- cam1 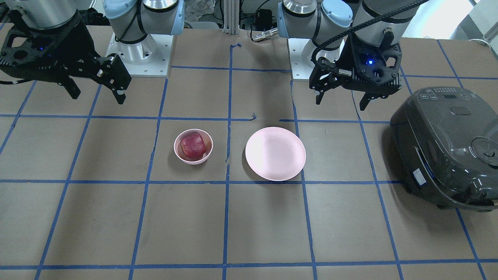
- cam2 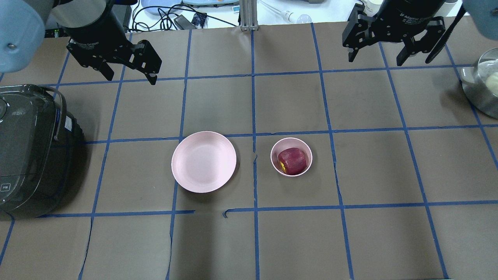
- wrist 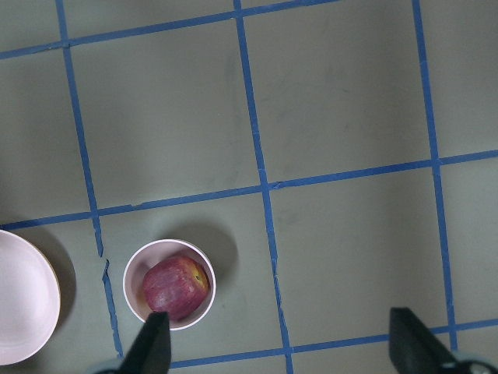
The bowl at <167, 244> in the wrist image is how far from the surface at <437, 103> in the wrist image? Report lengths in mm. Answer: roughly 419 mm
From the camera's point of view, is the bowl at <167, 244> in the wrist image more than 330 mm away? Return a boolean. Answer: true
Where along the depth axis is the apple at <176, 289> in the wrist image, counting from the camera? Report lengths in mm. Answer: roughly 465 mm
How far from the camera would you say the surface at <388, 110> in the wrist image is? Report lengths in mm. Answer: roughly 493 mm
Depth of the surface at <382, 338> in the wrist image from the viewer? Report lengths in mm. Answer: roughly 519 mm
